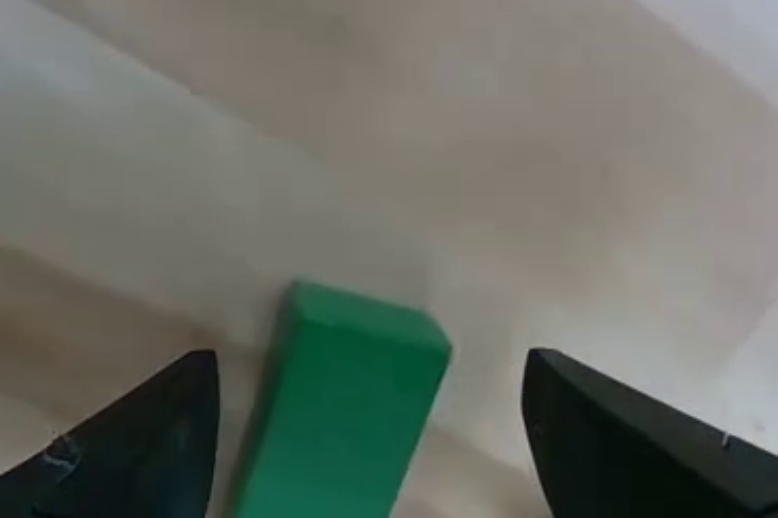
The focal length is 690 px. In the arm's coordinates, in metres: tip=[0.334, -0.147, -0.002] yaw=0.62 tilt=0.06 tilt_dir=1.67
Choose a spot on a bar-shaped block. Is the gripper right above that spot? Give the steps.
Bar-shaped block: pixel (337, 451)
Where the gripper would land: (388, 385)
Gap right in the picture ≈ -0.008 m
Gap up in the picture ≈ -0.009 m
Picture right, in the arm's axes = (cos(yaw), sin(yaw)) = (cos(0.62), sin(0.62)) = (0.814, 0.581)
Picture up, in the arm's axes = (-sin(yaw), cos(yaw)) = (-0.581, 0.814)
Move = gap right × picture right + gap up × picture up = -0.008 × (0.814, 0.581) + (-0.009) × (-0.581, 0.814) = (-0.001, -0.012) m
New position = tip + move = (0.334, -0.147) + (-0.001, -0.012) = (0.333, -0.159) m
Length of the move = √((-0.001)² + (-0.012)²) = 0.012 m
Lined up (within 0.02 m)? 0.012 < 0.02, so yes
